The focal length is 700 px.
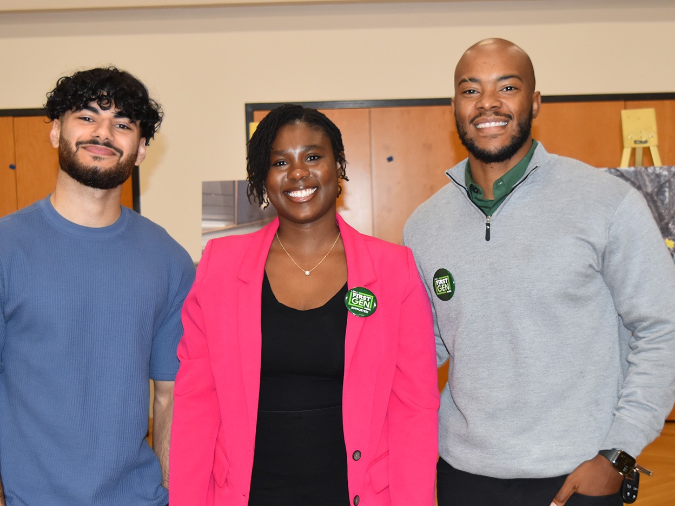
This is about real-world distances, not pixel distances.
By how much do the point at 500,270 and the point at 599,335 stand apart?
0.28 m

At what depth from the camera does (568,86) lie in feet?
18.5

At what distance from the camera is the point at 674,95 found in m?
5.57

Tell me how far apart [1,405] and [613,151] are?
16.8ft

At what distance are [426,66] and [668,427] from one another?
350 centimetres

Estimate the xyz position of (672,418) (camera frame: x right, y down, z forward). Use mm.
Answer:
(2723, 1342, 5558)

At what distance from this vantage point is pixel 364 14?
5675mm

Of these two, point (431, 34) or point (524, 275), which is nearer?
point (524, 275)

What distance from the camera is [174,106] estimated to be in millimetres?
5773

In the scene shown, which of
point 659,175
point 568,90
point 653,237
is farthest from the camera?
point 568,90

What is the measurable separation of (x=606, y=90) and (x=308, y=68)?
96.1 inches

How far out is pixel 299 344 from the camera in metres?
1.68

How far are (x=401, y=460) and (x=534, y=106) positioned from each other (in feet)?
3.19

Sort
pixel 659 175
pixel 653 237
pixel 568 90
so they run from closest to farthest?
1. pixel 653 237
2. pixel 659 175
3. pixel 568 90

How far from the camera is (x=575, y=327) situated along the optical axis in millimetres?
1625

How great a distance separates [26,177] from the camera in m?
5.80

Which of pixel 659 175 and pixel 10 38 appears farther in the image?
pixel 10 38

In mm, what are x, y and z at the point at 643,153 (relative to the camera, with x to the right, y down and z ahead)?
(2595, -840, 5801)

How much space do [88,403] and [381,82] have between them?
450 cm

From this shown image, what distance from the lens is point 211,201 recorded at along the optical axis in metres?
5.41

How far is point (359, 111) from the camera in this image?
18.7 feet

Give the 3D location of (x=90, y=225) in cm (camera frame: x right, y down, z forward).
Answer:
(-62, -7, 177)

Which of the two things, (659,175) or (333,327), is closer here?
(333,327)
